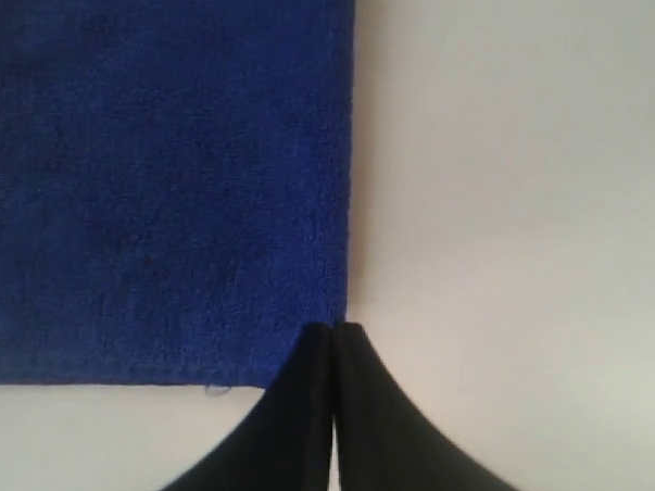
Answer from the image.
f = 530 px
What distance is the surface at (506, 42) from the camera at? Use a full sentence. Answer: From the viewpoint of this photo, the surface at (506, 42) is 153 millimeters away.
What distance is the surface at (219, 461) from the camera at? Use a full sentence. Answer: From the viewpoint of this photo, the surface at (219, 461) is 69 millimeters away.
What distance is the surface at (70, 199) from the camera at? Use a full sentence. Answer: From the viewpoint of this photo, the surface at (70, 199) is 162 millimeters away.
